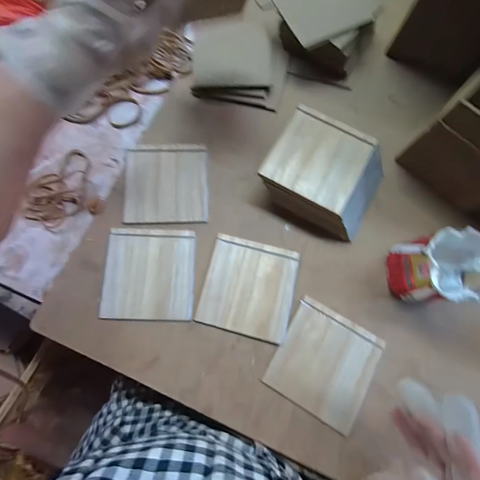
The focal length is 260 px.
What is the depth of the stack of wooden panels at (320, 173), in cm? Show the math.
Endpoints: (273, 145), (372, 199)
Physical span ≈ 14.0 cm
Apparent span = sqrt((372 - 273)^2 + (199 - 145)^2) = 113 px
Distance = focal length * physical span / apparent span = 260 * 14.0 / 113 = 32.2 cm
